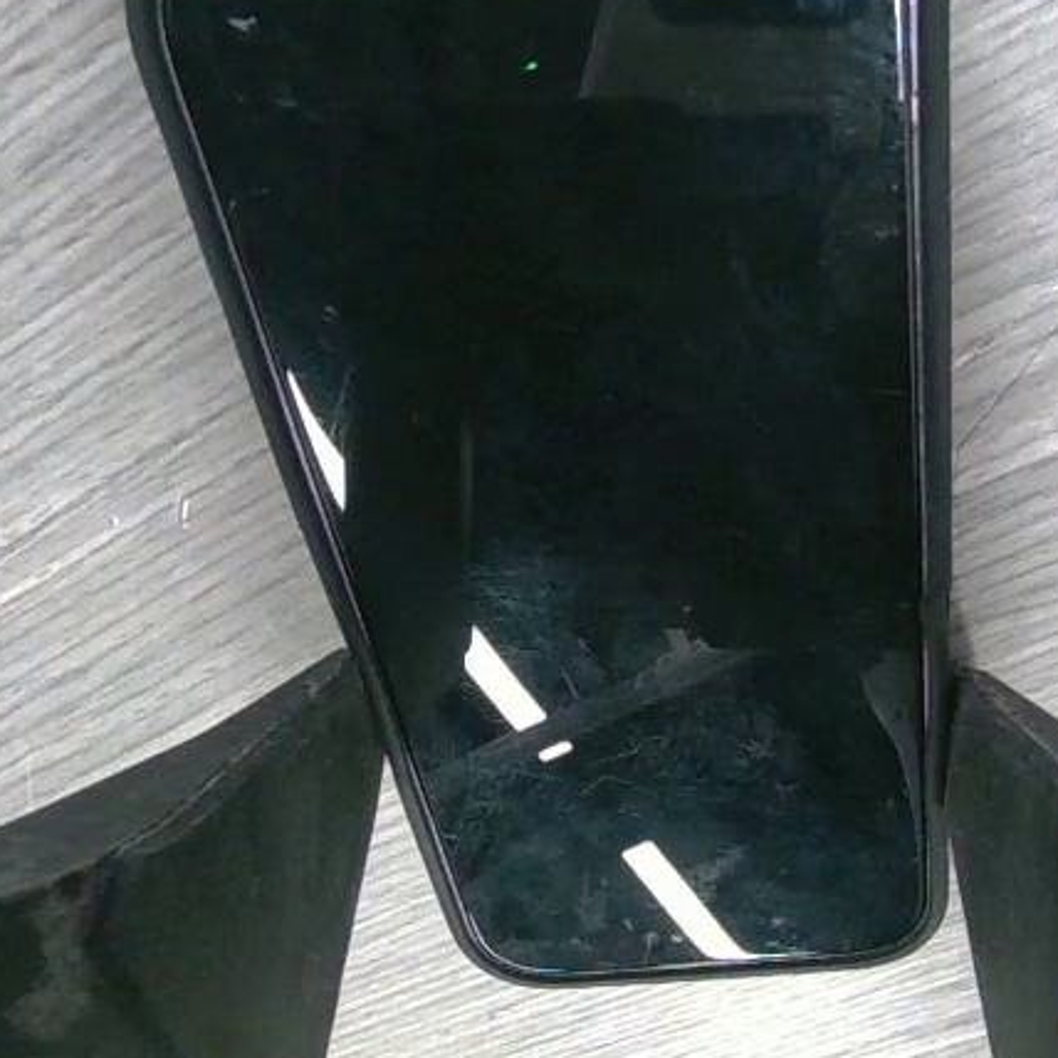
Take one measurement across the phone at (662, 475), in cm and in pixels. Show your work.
Real size ≈ 7.6 cm
Opposite edges: (285, 475), (947, 475)
Size in the image = 947 - 285 = 662 px
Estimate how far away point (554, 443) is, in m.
0.119
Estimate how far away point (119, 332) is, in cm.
12.7
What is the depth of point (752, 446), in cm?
11.8
